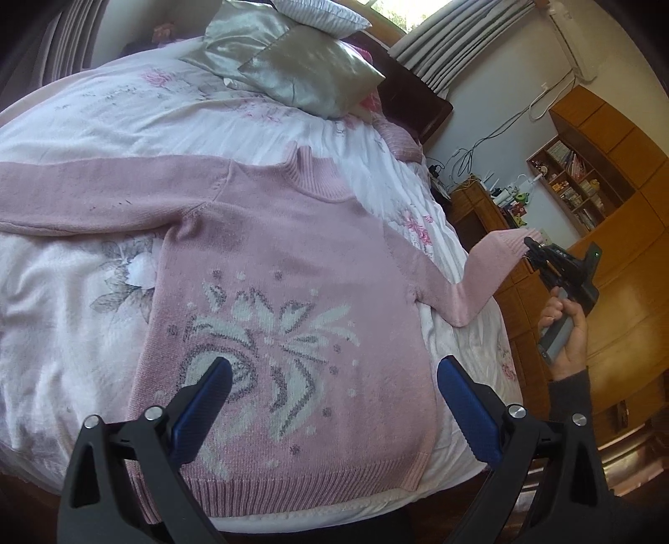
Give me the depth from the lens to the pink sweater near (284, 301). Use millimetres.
330 mm.

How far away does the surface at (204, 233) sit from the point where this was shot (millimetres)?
299 mm.

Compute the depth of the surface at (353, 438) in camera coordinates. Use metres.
0.282 m.

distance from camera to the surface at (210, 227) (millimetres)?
304 mm.

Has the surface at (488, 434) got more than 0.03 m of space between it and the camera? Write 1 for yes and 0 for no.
1

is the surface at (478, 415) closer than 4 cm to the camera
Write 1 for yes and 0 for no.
0

